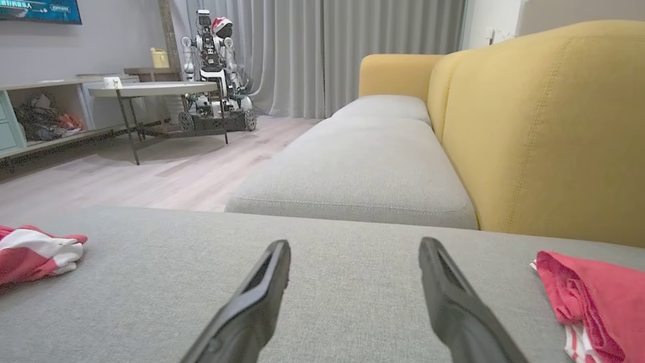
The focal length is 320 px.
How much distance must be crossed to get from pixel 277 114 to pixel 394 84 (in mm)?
1811

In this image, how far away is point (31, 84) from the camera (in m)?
2.099

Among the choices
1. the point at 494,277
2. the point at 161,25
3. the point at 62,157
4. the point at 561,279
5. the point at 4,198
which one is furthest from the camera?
the point at 161,25

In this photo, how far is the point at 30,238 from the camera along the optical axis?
0.367m

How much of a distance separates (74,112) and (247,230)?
264.8 centimetres

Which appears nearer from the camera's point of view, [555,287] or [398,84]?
[555,287]

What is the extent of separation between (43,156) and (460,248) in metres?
3.068

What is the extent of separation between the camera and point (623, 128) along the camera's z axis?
0.471m

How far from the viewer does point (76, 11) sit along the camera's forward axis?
8.751 ft

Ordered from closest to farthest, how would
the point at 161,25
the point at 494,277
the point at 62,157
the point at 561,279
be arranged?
the point at 561,279, the point at 494,277, the point at 62,157, the point at 161,25

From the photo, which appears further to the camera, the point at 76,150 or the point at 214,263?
the point at 76,150

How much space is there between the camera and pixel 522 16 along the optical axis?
5.260ft

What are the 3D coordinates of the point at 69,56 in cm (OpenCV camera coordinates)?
(-193.4, -94.7, 268.8)

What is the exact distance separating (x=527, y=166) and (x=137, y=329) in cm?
60.6

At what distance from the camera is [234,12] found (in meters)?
4.028

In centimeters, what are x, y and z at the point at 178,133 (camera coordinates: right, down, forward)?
(-120.0, -38.7, 286.9)

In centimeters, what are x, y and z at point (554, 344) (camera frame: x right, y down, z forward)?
(20.2, 14.1, 24.8)

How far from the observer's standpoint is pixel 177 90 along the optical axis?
226.8 centimetres

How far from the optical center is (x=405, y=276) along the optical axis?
345mm

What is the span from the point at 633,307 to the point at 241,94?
351.8cm

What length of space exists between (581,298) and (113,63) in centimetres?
368.1

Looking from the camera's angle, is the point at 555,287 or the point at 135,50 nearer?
the point at 555,287

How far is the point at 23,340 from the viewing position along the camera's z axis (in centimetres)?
28.9
